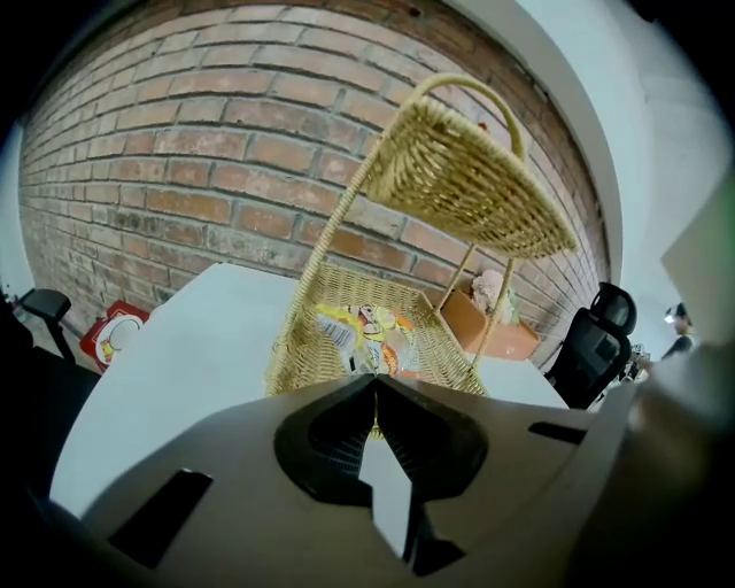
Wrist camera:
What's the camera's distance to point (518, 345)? 32.8 centimeters
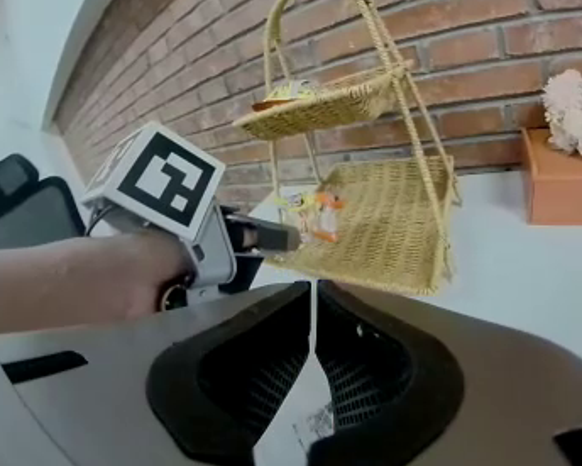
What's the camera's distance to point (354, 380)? 9.4 centimeters
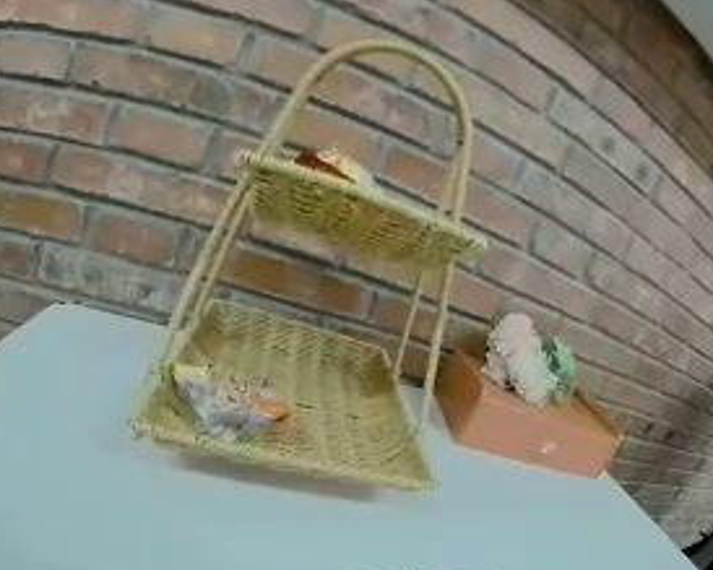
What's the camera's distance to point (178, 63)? 42.4 centimeters
